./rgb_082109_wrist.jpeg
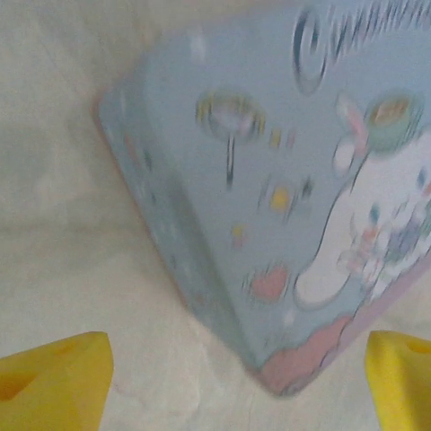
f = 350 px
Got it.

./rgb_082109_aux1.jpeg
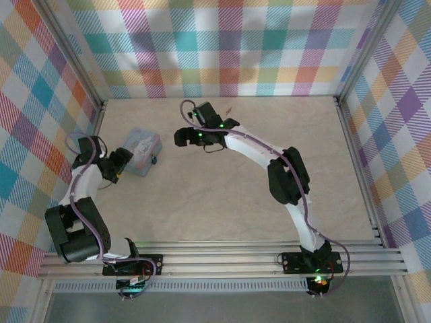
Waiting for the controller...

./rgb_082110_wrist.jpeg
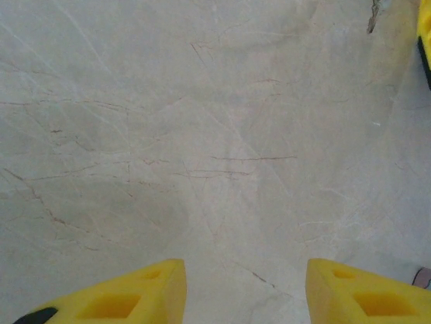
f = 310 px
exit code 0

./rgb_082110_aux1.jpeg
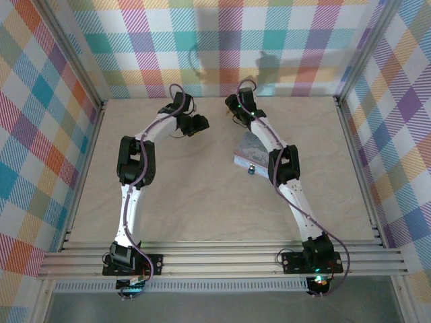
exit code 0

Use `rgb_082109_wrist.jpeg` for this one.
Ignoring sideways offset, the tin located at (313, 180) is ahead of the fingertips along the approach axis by 1.8 in.
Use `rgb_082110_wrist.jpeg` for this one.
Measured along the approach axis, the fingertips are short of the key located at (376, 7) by 5.1 in.
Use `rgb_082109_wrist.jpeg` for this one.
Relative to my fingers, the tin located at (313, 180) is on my right.
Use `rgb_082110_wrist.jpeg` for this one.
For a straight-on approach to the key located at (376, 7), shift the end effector 3.1 in to the right and 2.9 in up.
